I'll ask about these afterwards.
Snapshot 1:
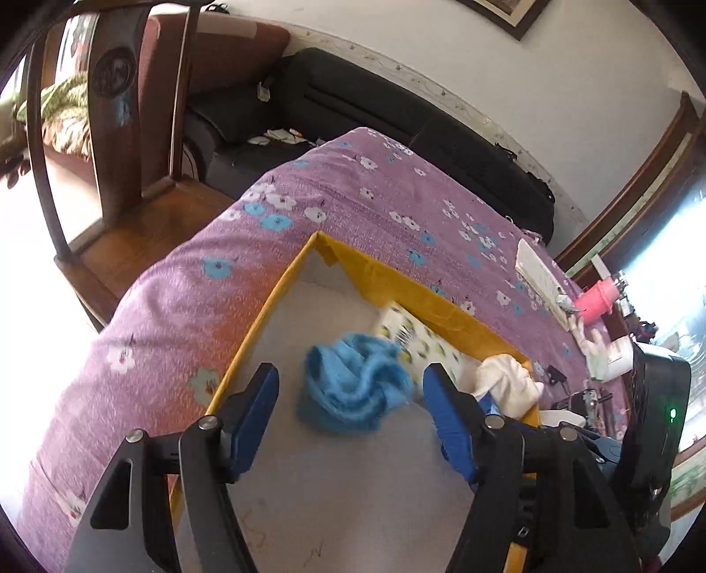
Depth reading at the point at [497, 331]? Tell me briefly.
It's roughly 28.1 centimetres from the lens.
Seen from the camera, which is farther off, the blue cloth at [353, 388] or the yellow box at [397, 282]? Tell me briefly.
The farther one is the yellow box.
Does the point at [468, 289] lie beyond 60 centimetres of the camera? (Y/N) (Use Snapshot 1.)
N
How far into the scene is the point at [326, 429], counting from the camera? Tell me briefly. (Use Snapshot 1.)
14.0 centimetres.
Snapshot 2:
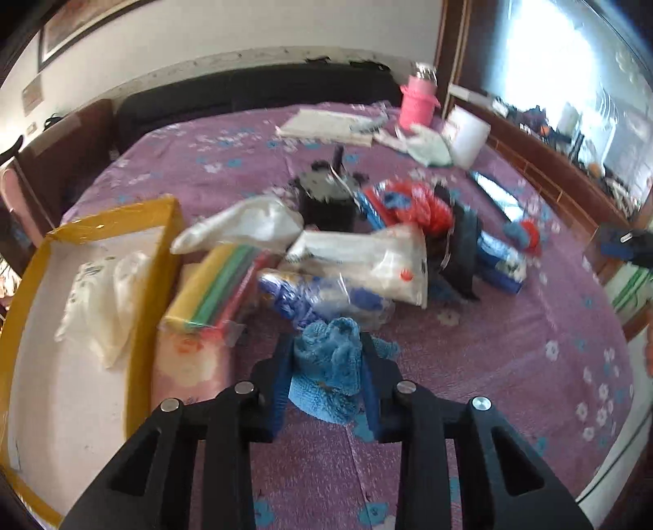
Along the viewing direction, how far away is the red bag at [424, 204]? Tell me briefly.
It's 17.9 centimetres away.
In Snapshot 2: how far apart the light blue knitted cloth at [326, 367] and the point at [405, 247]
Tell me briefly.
Best guess: 10.1 centimetres.
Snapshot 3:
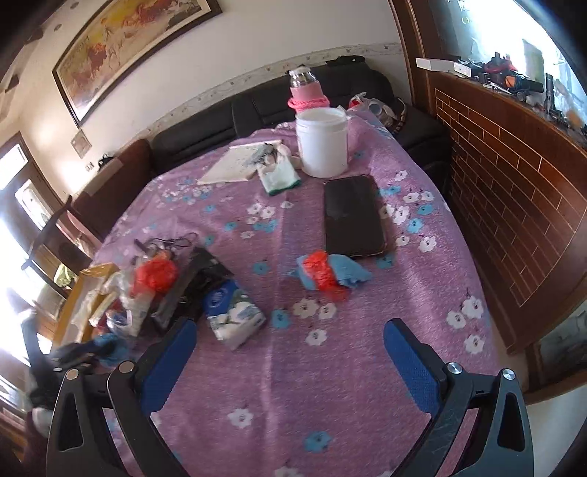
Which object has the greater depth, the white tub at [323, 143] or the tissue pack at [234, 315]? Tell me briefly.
The white tub is the more distant one.
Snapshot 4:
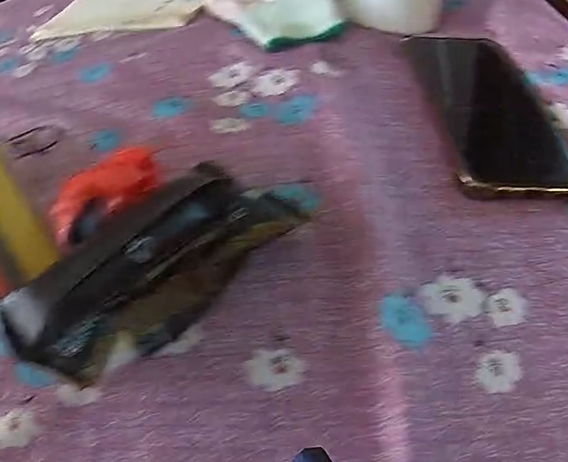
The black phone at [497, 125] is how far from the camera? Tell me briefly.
26.5 centimetres, roughly.
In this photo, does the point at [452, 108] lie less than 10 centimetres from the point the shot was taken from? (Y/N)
N
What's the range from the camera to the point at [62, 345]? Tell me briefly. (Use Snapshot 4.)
The camera is 15.3 centimetres from the point at [62, 345].
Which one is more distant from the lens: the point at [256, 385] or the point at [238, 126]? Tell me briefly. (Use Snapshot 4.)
The point at [238, 126] is further.
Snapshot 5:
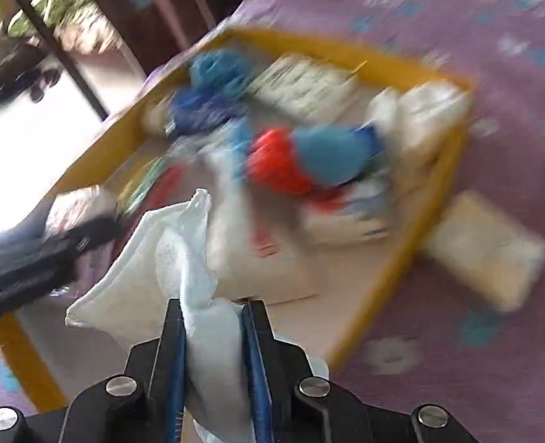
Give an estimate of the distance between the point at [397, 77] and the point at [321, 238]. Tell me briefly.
Close to 13.9 centimetres.
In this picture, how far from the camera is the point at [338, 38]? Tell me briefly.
34.0 centimetres or so.
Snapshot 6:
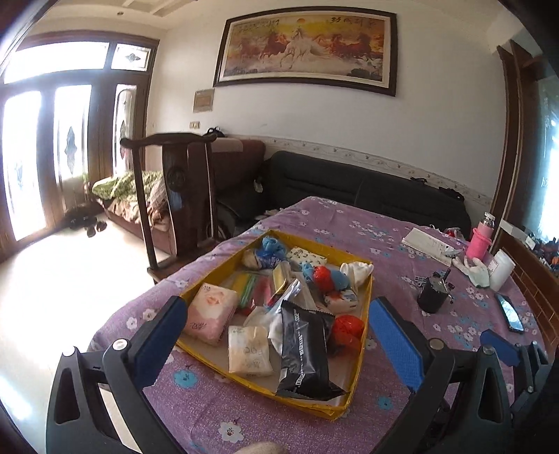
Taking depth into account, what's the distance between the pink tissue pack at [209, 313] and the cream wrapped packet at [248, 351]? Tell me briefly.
Straight line: 6.8 centimetres.
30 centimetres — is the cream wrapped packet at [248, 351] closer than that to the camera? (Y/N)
Y
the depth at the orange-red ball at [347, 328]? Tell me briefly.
It's about 24.8 centimetres away.
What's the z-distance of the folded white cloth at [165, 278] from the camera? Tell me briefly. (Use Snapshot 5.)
Roughly 13.3 centimetres.
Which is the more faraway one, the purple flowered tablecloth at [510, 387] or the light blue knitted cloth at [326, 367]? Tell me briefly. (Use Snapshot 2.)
The purple flowered tablecloth.
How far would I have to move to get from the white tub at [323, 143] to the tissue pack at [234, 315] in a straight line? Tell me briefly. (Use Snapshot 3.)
27.6 centimetres
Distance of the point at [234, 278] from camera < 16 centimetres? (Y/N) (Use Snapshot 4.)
N
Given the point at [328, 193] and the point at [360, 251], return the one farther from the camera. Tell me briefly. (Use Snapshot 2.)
That's the point at [328, 193].
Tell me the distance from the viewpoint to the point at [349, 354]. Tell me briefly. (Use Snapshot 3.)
Looks like 18.9 centimetres.
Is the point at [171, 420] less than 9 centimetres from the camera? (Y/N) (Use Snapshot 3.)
N
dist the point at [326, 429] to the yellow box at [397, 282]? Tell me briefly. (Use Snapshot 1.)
The distance is about 11.0 centimetres.
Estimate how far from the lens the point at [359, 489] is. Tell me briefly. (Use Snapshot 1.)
It's roughly 12.5 centimetres from the lens.
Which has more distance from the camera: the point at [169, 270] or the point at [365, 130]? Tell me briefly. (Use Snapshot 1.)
That's the point at [365, 130].
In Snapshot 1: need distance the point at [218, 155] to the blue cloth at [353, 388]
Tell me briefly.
I get 106.1 centimetres.
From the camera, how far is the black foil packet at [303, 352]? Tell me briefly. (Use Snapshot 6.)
I'd estimate 19.2 centimetres.
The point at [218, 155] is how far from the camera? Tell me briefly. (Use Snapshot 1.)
Around 85.0 centimetres.
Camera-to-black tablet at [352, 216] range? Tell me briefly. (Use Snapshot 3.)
Looks like 28.9 centimetres.
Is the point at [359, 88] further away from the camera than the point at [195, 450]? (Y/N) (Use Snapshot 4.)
Y
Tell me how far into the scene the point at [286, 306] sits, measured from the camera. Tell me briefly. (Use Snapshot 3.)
About 24.4 centimetres.
